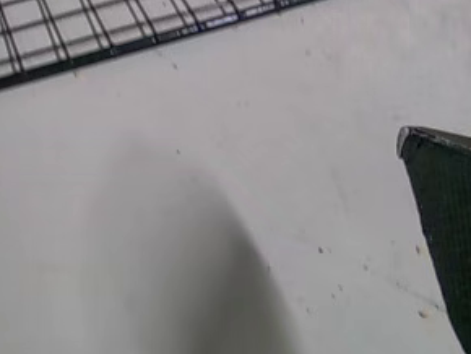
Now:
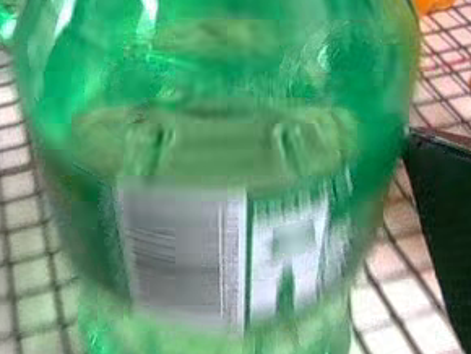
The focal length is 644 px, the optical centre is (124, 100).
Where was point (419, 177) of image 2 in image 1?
on the gripper
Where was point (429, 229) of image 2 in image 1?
on the gripper
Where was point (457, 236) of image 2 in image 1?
on the gripper
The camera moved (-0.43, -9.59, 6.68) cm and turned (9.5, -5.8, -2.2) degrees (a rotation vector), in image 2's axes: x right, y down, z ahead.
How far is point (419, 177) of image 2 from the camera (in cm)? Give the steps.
Same point in image 1: it moves with the camera, so can't triangulate
Depth by eye ≈ 9.5 cm
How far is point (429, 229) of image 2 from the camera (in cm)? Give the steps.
Same point in image 1: it moves with the camera, so can't triangulate
Depth by eye ≈ 9.2 cm
